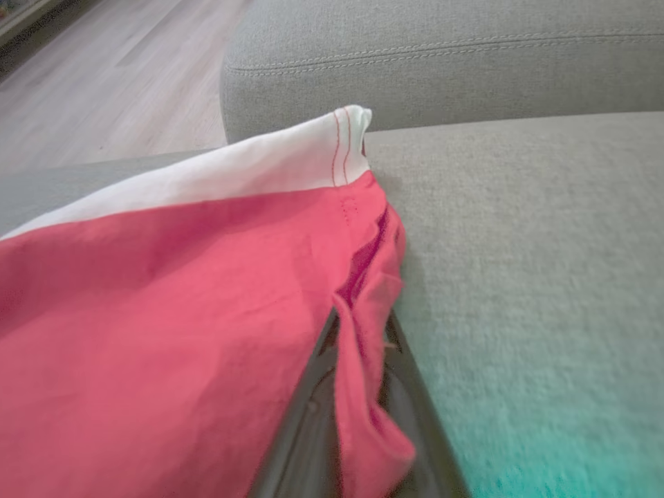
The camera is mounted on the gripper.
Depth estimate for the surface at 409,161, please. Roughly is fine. Approx. 0.16 m
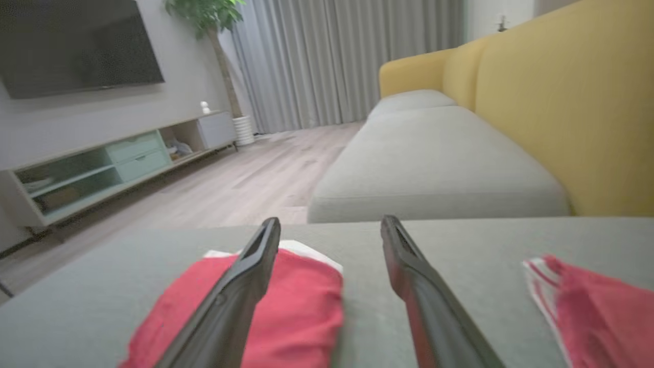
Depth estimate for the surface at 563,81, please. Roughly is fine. Approx. 0.52 m
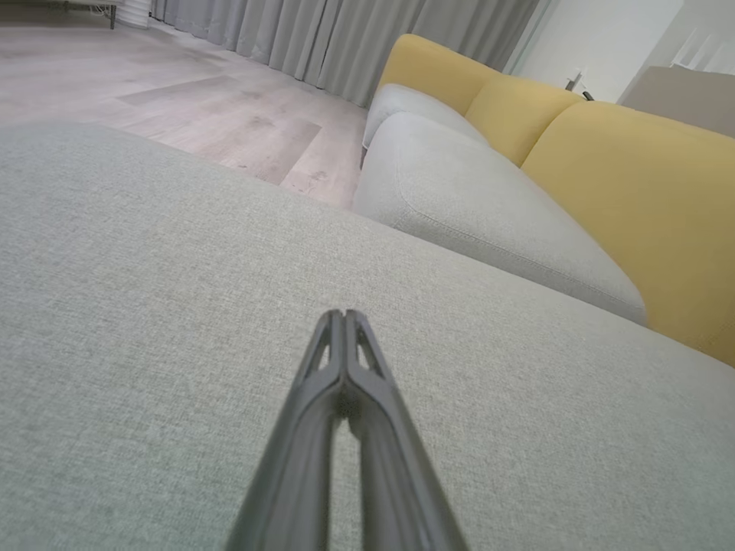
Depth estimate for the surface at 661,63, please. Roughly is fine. Approx. 1.57 m
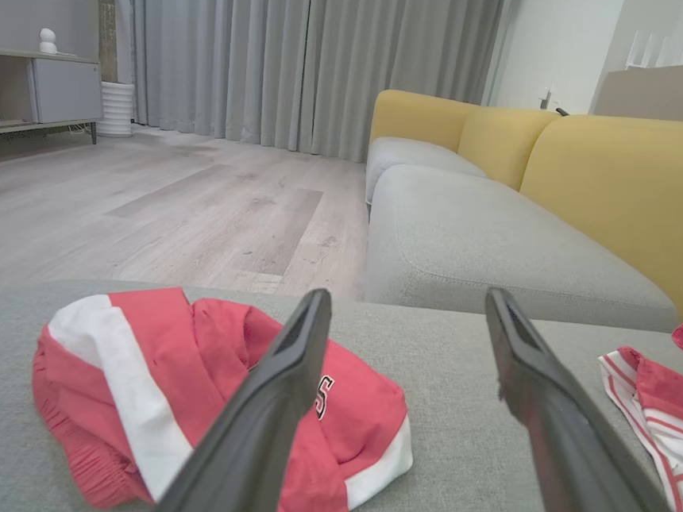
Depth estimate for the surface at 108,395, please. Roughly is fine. Approx. 0.20 m
